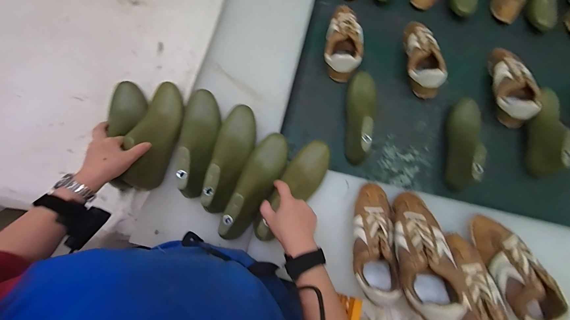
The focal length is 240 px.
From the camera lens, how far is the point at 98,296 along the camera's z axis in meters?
0.179

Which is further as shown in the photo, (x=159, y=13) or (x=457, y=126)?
(x=159, y=13)

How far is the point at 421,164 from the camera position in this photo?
2.009 feet

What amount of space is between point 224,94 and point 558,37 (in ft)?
3.339

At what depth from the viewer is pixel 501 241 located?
0.475m

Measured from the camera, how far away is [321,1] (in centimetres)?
72.8

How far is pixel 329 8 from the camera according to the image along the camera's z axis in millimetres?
731

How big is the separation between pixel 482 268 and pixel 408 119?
369 millimetres

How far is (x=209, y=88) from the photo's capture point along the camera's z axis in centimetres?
57.6

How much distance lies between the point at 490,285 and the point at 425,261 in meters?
0.194

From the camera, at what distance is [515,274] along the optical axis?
463mm

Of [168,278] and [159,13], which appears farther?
[159,13]

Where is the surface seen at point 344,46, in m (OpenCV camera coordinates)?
(0.156, -0.300, 0.638)

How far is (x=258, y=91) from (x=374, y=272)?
48.3 cm

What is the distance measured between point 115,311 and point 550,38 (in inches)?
46.67

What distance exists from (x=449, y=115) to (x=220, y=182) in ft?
1.954

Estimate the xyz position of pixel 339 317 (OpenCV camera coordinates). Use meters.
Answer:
(0.075, 0.218, 0.336)

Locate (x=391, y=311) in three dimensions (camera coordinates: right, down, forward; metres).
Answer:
(0.366, 0.520, 0.833)

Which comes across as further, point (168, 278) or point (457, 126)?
point (457, 126)

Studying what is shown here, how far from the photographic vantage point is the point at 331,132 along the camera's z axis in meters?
0.644

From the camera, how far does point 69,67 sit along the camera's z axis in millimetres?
961

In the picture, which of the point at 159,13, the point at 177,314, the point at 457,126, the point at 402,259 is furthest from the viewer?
the point at 159,13

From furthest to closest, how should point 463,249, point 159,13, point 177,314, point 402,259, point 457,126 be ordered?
point 159,13 > point 457,126 > point 463,249 > point 402,259 > point 177,314
